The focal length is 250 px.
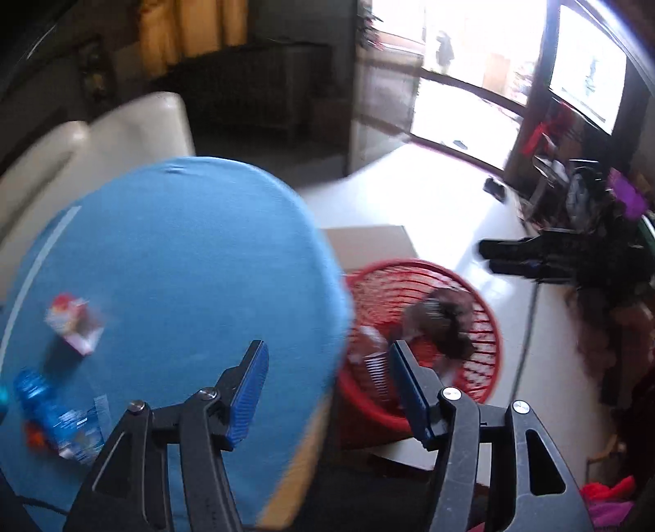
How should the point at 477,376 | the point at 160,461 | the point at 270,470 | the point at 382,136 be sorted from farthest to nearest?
1. the point at 382,136
2. the point at 477,376
3. the point at 270,470
4. the point at 160,461

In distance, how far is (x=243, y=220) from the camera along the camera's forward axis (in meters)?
0.35

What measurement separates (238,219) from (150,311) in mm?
183

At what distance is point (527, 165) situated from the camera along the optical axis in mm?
1459

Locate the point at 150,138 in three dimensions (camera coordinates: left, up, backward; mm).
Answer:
(571, 467, -562)

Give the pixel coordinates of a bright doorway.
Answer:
(470, 82)

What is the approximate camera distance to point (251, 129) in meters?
1.91

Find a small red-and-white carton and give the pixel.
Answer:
(73, 327)

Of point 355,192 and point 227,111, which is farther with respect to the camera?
point 227,111

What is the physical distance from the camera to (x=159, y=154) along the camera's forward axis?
624 millimetres

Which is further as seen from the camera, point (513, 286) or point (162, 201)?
point (513, 286)

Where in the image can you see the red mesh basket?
(486, 327)

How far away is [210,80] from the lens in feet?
4.96

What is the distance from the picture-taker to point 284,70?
1.25m

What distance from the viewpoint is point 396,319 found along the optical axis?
41.9 centimetres

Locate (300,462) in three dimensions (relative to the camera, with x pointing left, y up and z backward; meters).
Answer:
(0.023, -0.155, -0.177)

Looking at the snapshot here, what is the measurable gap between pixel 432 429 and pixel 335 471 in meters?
0.24

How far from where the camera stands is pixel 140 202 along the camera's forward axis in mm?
395

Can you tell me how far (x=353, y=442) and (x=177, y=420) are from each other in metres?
0.36

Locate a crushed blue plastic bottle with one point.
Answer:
(37,401)

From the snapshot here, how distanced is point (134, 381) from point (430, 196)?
1647mm
